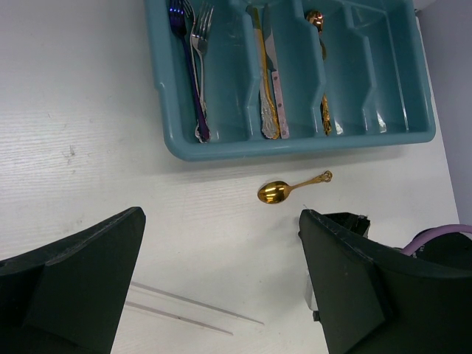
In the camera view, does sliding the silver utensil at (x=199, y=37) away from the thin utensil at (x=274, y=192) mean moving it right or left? left
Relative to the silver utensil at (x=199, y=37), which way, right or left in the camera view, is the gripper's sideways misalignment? right
